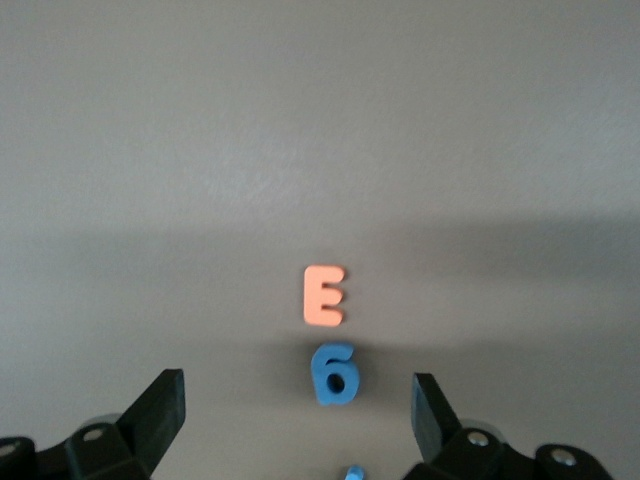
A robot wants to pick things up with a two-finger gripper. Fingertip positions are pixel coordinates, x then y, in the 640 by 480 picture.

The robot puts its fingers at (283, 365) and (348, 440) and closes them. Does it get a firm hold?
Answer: No

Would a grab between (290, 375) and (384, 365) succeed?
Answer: Yes

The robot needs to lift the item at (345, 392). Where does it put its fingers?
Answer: [[297, 371], [379, 369]]

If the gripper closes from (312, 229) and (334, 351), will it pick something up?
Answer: No

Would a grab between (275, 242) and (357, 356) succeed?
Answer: No

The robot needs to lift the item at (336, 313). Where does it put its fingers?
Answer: [[287, 291], [364, 295]]

